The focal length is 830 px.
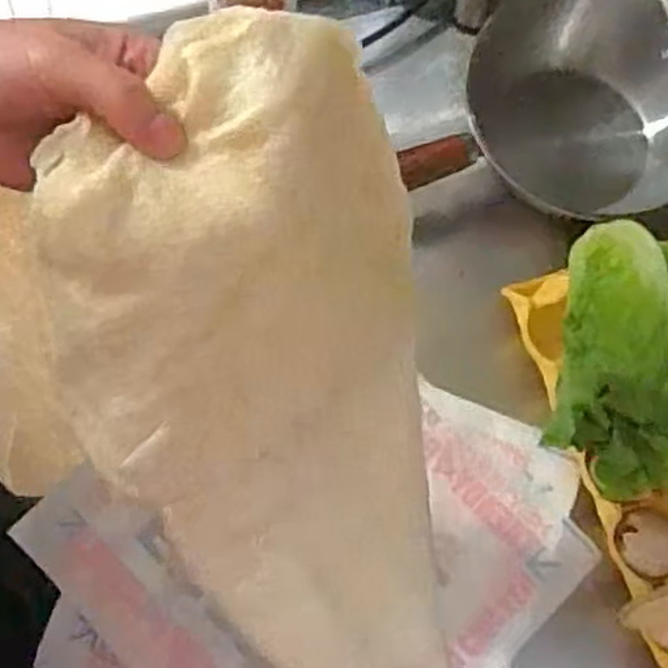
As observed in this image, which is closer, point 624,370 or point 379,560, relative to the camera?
point 379,560

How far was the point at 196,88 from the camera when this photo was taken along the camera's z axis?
0.991 ft

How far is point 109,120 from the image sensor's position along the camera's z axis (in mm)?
300

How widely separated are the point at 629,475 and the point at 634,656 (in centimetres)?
18.7

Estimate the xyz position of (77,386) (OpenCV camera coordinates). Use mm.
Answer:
(-104, 21, 332)

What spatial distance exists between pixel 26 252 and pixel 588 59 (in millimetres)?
958

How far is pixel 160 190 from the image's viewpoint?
30.1 centimetres

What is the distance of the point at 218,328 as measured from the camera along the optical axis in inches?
12.52

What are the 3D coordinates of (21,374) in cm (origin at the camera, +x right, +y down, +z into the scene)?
(-51.4, 6.6, 134.7)

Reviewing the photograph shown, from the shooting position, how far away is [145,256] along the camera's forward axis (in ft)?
0.985

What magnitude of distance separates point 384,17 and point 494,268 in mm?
219

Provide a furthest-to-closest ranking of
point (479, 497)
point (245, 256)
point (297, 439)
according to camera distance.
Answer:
point (479, 497) > point (297, 439) > point (245, 256)

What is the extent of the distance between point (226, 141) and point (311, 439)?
136 mm

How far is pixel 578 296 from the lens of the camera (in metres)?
0.528

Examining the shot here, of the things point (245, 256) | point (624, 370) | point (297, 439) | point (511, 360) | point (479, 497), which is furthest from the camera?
point (511, 360)

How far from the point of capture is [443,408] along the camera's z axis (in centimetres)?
58.0

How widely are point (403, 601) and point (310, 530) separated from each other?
67mm

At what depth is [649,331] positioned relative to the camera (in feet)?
1.637

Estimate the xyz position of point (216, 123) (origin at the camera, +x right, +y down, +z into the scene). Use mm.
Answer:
(-43, -76, 306)

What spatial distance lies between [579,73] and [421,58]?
146 mm

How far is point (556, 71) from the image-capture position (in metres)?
0.661

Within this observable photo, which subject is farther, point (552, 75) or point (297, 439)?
point (552, 75)
